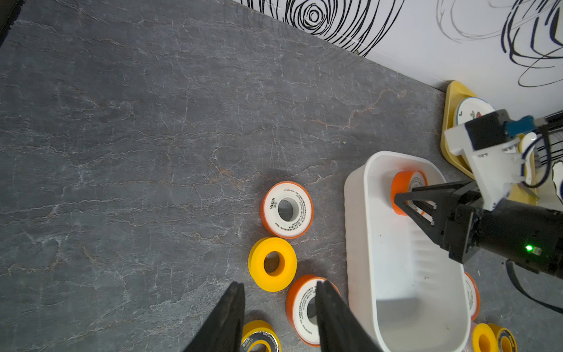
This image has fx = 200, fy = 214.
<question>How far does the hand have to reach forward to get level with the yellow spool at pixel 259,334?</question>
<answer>6.3 cm</answer>
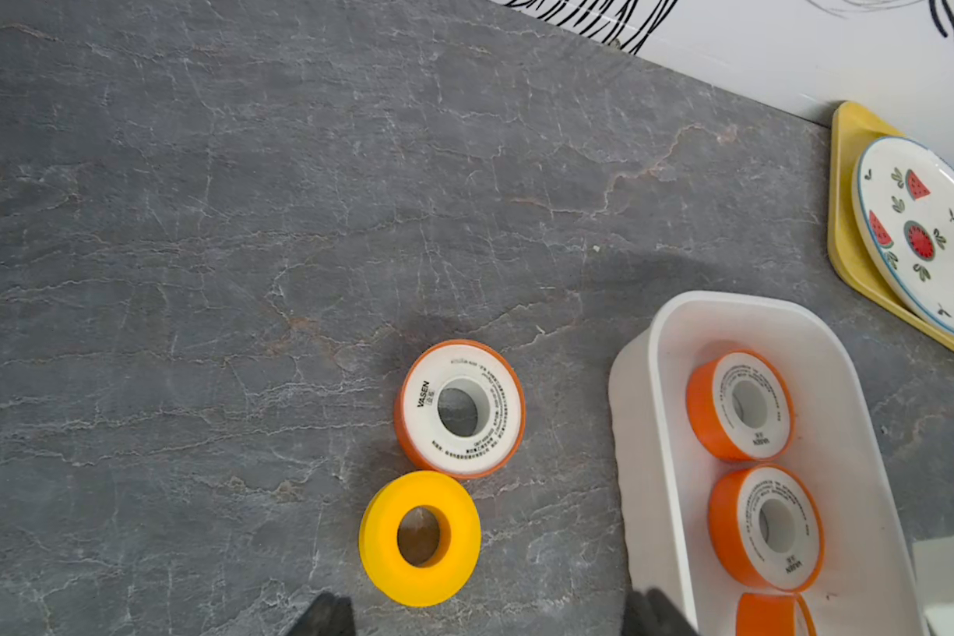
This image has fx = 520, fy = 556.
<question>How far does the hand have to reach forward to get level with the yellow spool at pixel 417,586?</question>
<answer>10.4 cm</answer>
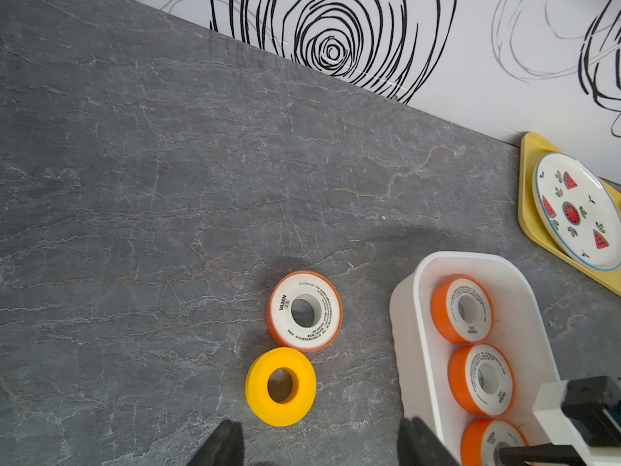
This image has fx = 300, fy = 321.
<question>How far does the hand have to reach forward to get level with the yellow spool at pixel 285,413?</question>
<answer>10.5 cm</answer>
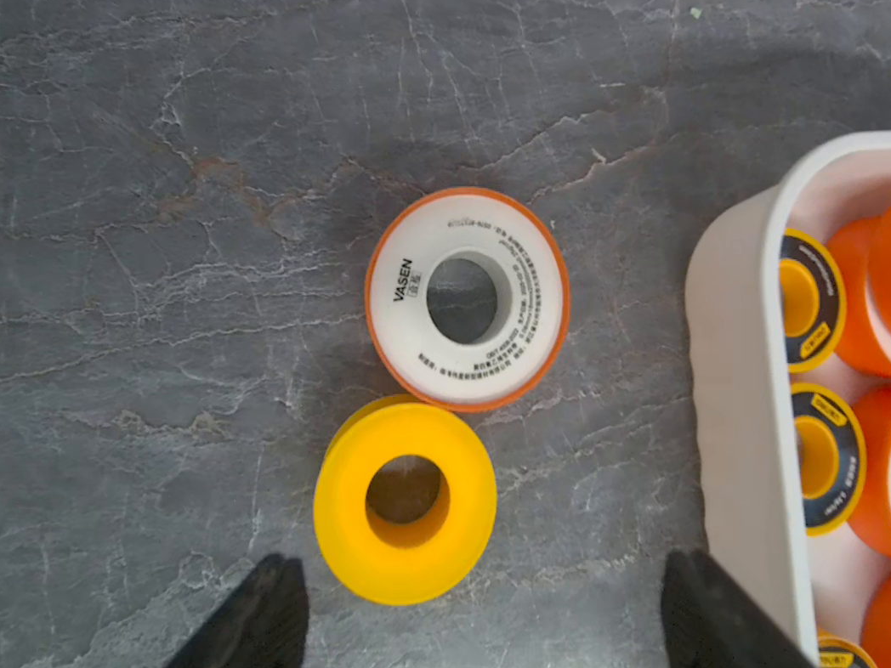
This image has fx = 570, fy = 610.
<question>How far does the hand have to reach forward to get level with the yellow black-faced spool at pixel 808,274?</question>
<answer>14.1 cm</answer>
